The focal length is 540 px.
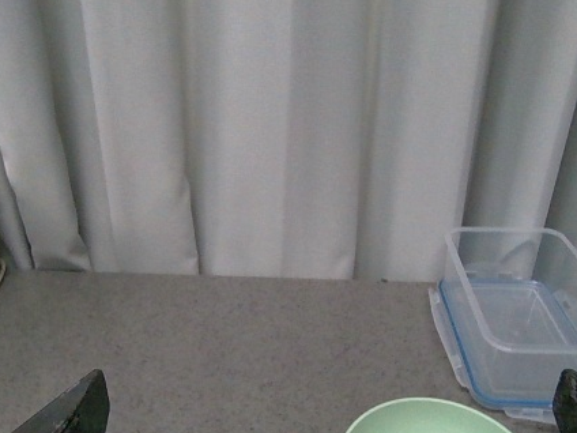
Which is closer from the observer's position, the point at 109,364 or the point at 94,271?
the point at 109,364

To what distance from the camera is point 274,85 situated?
22.27 inches

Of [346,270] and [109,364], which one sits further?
[346,270]

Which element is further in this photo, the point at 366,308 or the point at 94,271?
the point at 94,271

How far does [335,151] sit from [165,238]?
0.741ft

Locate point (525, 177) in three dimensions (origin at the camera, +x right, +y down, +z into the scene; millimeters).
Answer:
(264, -42, 611)

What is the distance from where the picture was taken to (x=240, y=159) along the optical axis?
0.602 m

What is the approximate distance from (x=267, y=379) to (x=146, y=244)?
0.246m

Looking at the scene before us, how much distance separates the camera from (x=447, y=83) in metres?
0.564

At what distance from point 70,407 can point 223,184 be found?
0.539m

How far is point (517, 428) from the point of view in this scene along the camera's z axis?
17.81 inches

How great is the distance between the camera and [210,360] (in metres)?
0.525

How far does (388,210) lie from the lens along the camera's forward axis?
63.3 centimetres

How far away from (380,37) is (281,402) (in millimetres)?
368

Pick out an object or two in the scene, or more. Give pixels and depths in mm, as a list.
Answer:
- pale curtain (249, 93): 570 mm

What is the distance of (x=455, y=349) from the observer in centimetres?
53.2

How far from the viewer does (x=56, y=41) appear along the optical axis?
57.8 centimetres

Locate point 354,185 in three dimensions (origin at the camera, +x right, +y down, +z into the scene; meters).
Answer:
(0.074, -0.034, 0.616)
